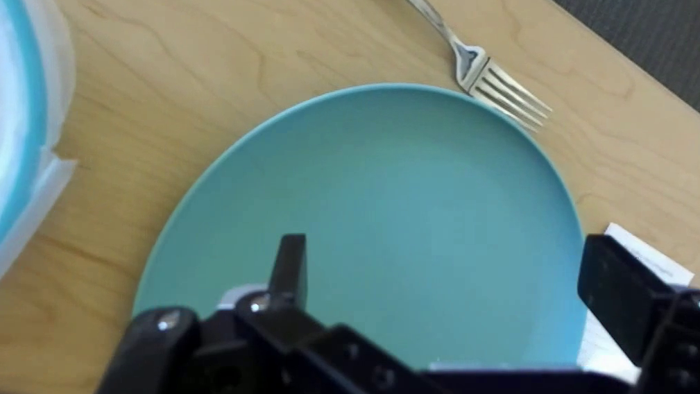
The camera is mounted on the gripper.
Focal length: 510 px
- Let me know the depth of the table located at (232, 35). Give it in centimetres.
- That's 24.1 cm.
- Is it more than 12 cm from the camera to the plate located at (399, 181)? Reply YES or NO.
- YES
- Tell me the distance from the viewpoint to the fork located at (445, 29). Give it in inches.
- Roughly 10.7 in from the viewpoint.
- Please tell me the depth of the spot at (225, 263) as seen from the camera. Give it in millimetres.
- 253 mm from the camera.
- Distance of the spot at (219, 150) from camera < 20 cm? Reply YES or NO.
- NO
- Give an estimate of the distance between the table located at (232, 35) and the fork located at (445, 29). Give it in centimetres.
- Close to 11.2 cm.
